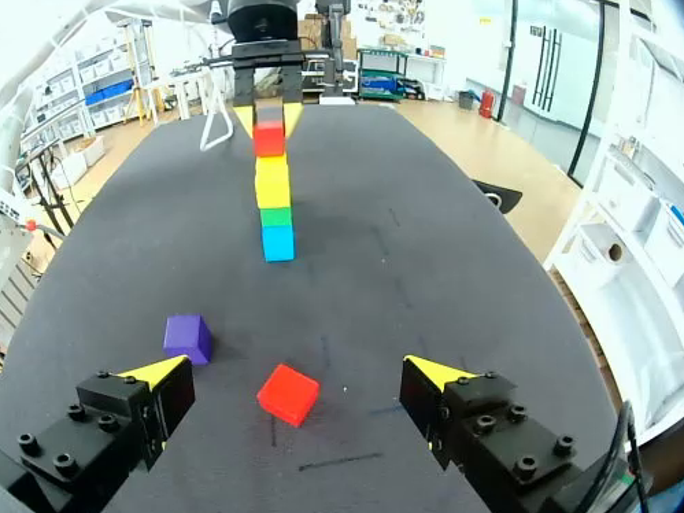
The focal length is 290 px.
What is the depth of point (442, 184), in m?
0.415
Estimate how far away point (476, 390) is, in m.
0.065
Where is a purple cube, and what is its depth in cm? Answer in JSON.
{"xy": [187, 336], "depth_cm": 20.2}
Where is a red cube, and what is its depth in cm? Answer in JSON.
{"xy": [288, 395], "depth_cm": 17.2}
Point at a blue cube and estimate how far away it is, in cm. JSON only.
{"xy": [278, 248], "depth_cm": 29.2}
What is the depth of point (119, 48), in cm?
285.7
